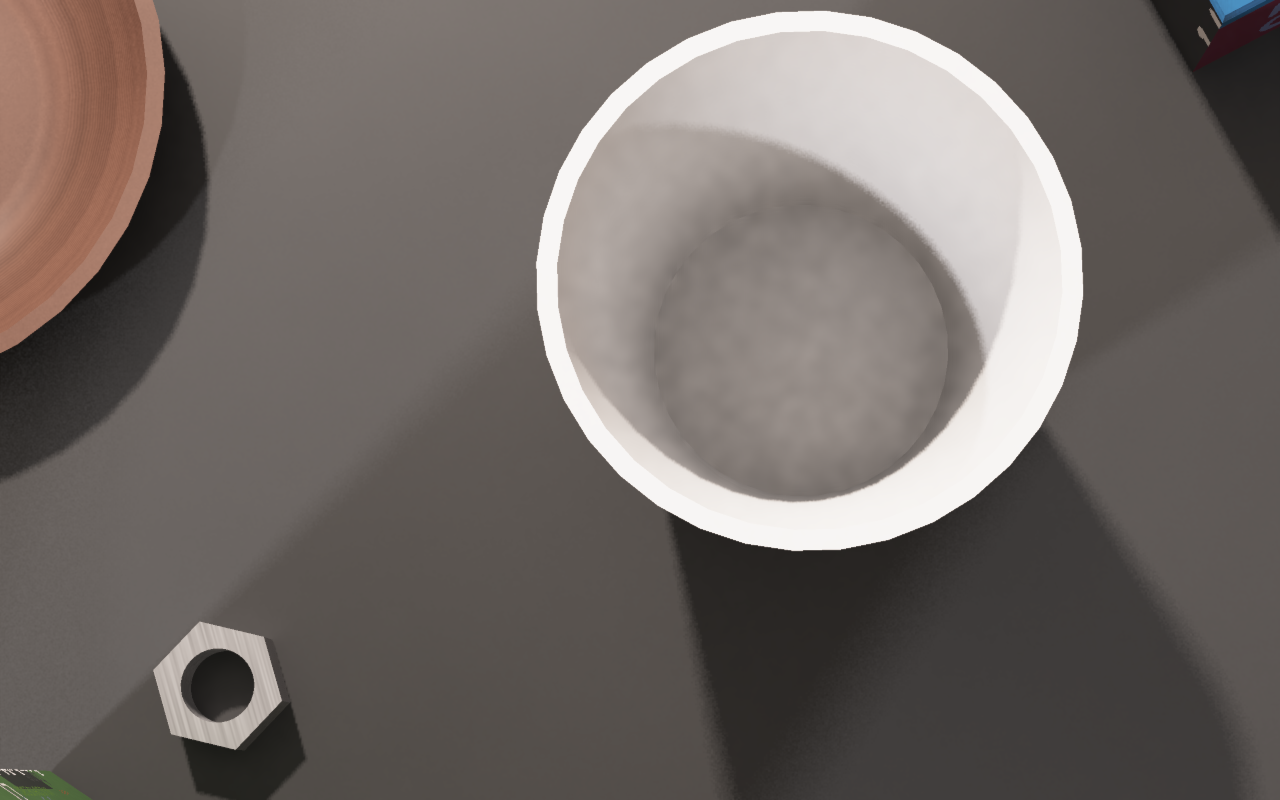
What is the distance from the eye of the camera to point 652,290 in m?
0.550

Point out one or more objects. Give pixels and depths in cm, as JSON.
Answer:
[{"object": "nut", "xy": [182, 673], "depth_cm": 54.9}]

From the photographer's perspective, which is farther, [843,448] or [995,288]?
[843,448]

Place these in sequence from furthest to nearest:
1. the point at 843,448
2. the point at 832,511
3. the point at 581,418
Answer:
the point at 843,448 > the point at 832,511 > the point at 581,418

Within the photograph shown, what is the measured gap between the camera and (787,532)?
47.7 centimetres

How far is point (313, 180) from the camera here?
0.569 meters

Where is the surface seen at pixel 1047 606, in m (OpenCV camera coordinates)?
(0.069, 0.035, 0.556)

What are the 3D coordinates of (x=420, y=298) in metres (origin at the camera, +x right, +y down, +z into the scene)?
(-0.038, -0.017, 0.565)

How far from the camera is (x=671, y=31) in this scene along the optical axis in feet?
1.869

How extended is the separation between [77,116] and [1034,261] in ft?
0.568

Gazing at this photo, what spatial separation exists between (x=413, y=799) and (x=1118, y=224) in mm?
155

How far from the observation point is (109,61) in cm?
56.2

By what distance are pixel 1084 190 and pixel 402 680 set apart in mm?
143

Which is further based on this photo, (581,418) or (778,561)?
(778,561)

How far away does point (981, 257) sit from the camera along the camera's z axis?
20.66 inches

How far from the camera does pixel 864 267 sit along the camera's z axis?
55.9 centimetres

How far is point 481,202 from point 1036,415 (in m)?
0.129

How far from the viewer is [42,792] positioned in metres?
0.525
